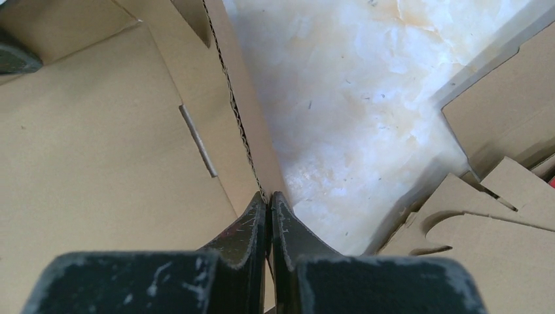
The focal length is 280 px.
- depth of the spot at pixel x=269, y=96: 21.3 cm
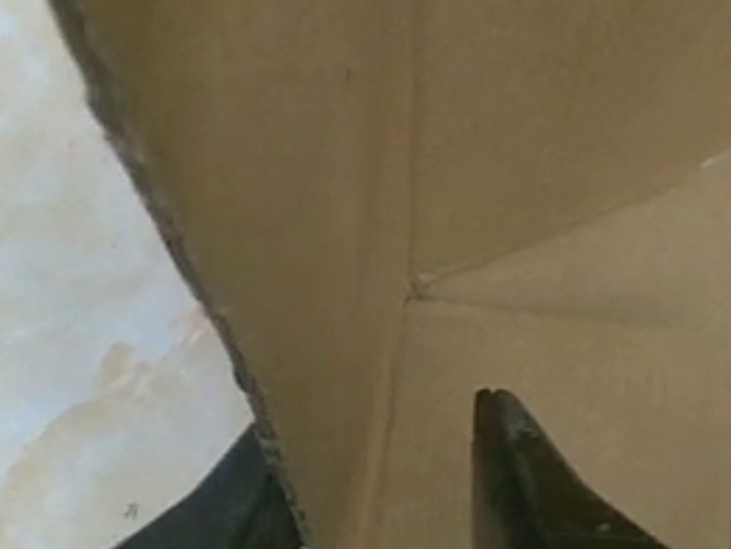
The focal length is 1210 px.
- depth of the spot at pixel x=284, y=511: 11.5 cm
